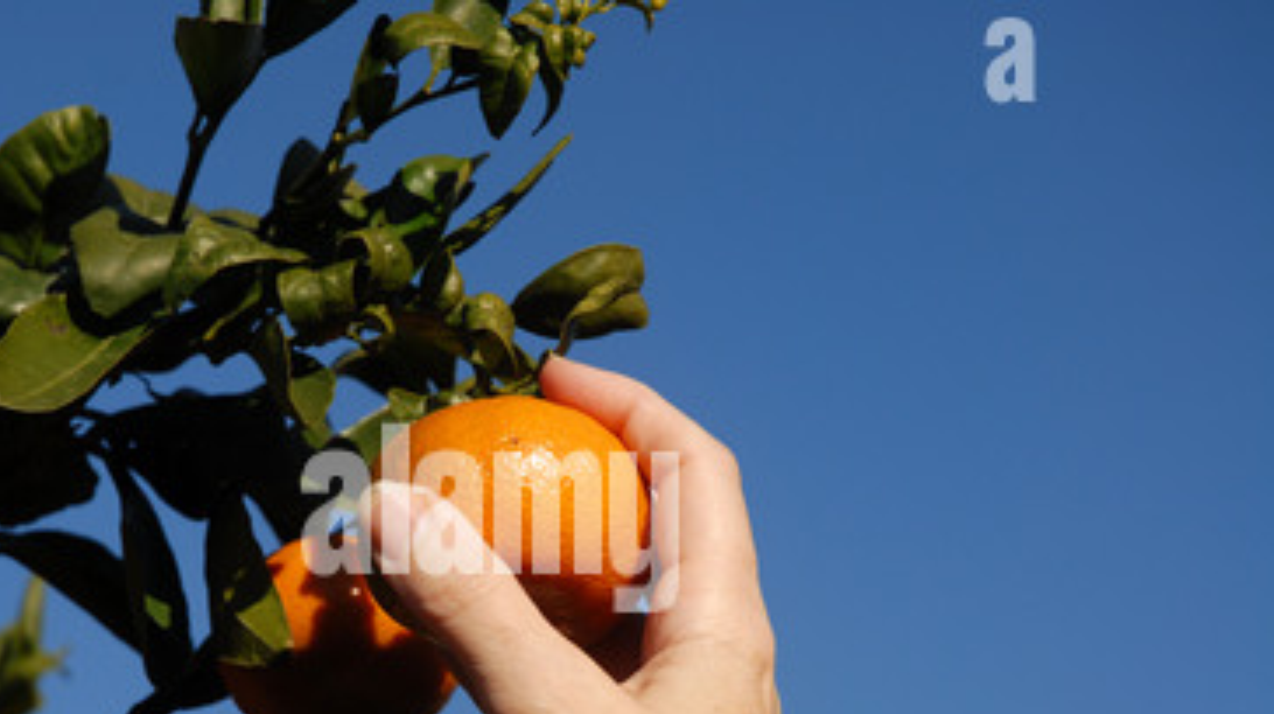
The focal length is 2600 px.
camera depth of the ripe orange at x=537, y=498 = 56.0cm
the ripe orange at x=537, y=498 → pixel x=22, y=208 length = 14.3cm
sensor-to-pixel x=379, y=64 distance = 57.0cm
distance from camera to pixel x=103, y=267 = 56.4cm
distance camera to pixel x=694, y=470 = 57.5cm
